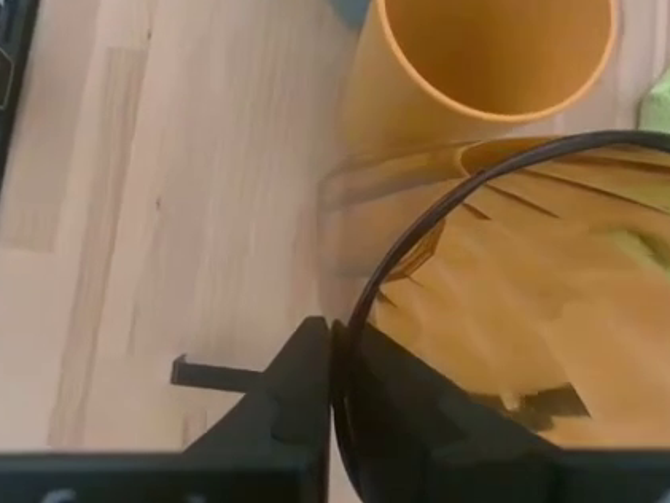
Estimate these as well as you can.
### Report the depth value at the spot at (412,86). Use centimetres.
17.5 centimetres.

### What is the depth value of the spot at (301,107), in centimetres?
44.7 centimetres.

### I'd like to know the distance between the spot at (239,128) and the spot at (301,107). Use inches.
2.2 inches.

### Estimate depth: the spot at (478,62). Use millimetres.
251 millimetres.

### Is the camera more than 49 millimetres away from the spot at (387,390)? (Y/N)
Y.

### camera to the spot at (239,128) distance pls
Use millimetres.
434 millimetres.

